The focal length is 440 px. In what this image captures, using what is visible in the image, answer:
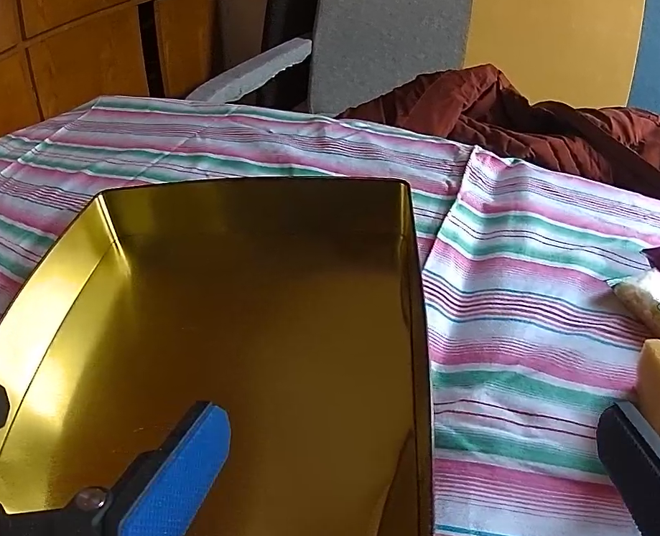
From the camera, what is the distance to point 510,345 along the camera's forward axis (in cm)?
26.1

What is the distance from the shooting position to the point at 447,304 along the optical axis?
0.999 feet

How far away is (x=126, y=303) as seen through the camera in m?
0.32

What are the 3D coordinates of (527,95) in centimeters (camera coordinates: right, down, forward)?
(42.0, -38.5, 84.9)

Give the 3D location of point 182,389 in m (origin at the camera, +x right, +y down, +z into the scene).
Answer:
(-0.094, 0.074, 0.260)

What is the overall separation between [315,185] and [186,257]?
0.402ft

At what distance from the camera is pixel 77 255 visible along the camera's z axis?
329 millimetres

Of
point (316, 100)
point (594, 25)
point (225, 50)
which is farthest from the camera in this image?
point (225, 50)

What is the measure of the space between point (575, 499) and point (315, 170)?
0.37 meters

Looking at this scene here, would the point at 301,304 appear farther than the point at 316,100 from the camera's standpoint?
No

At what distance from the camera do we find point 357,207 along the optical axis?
0.34 metres

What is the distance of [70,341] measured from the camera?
0.963 feet

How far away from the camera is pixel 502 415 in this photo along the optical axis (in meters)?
0.23

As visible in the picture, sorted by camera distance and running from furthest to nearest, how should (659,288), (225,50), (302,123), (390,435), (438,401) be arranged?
(225,50)
(302,123)
(659,288)
(438,401)
(390,435)

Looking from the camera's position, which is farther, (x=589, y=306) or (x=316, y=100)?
(x=316, y=100)

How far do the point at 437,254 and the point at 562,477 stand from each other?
19.2 centimetres

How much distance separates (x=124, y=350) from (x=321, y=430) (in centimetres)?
15.4

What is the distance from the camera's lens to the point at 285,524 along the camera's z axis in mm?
195

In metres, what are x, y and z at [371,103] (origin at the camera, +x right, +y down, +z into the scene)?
(0.056, -0.248, 0.634)

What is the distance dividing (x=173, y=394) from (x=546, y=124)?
1.837 ft

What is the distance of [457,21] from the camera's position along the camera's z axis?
838mm

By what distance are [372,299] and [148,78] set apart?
46.84 inches

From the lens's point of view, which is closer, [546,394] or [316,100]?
[546,394]
